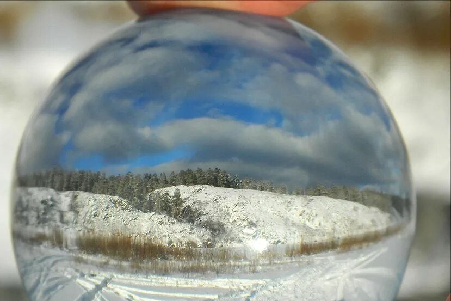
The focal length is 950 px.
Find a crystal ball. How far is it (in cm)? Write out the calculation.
Position in the image: (213, 207)
Edge pixels: (20, 267), (403, 147)
Span in the image = sqrt((403 - 20)^2 + (267 - 147)^2) = 401 px
Actual span: about 6.0 cm
Depth = focal length * actual span / span in the image = 950 * 6.0 / 401 = 14.2 cm
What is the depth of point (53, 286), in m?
0.150
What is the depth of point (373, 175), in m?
0.145
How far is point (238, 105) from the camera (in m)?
0.138
